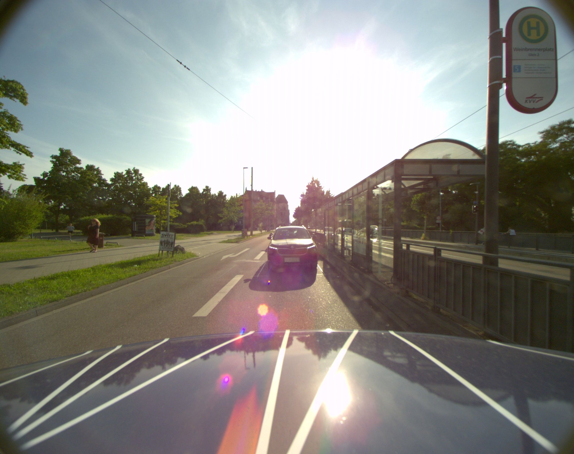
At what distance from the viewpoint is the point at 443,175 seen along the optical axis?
3946mm

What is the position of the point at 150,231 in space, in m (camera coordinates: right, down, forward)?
(-16.58, 0.25, 24.26)

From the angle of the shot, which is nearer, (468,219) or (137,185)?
(468,219)

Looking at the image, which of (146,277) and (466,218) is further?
(466,218)

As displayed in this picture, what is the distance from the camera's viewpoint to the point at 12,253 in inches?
429

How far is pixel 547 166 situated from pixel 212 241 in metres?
33.1

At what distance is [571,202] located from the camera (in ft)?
65.9

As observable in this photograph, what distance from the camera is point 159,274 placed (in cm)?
711

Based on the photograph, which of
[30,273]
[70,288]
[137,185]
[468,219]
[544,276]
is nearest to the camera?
[70,288]

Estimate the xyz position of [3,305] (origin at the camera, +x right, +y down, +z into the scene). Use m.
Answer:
(-5.76, 1.54, 4.08)

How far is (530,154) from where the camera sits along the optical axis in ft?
106

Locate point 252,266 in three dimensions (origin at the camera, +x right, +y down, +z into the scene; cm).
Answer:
(-152, 157, 852)

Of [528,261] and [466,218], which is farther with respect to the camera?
[466,218]

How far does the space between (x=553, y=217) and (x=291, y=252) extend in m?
31.3

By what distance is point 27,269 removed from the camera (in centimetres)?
697

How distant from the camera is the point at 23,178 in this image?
917cm

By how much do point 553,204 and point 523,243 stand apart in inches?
640

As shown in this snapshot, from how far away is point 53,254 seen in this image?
34.2ft

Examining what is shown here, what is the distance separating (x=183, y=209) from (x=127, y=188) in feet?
39.6

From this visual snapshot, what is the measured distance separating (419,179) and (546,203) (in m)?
30.9

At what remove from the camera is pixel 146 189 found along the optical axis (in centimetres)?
4247

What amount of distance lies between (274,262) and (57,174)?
45886mm

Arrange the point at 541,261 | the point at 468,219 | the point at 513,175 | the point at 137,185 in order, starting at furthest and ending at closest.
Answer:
1. the point at 137,185
2. the point at 468,219
3. the point at 513,175
4. the point at 541,261
